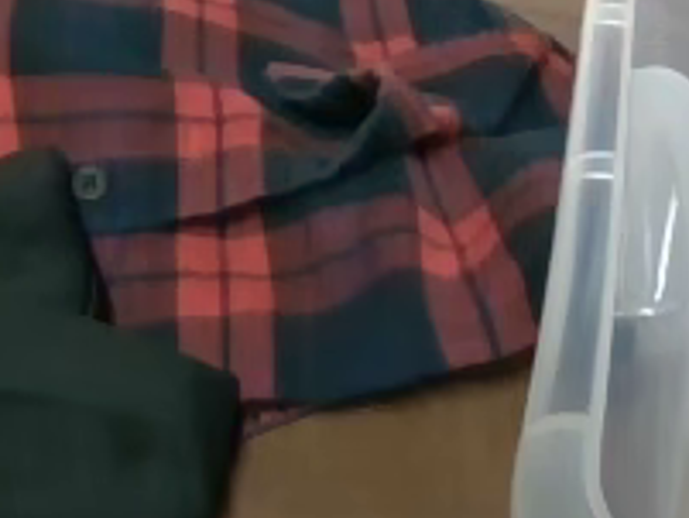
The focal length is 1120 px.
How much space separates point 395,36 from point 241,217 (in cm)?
14.2

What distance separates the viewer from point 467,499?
0.291 metres

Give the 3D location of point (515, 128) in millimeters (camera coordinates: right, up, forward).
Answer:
(62, 47, 402)

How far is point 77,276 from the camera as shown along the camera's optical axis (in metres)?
0.309

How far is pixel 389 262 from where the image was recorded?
322 mm

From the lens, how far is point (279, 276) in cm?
32.8

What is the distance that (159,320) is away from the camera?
0.318m

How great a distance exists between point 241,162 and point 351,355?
7.1cm

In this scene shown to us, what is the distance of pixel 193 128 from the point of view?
1.137 feet

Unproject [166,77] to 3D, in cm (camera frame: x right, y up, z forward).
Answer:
(-5.8, 5.9, 36.3)

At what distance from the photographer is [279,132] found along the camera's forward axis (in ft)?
1.153

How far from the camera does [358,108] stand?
377mm

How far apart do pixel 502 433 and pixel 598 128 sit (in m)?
0.137

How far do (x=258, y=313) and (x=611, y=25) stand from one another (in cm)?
14.5

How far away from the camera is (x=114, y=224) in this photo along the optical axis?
0.332m

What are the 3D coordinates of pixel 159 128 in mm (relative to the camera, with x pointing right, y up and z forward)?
(-57, 40, 346)
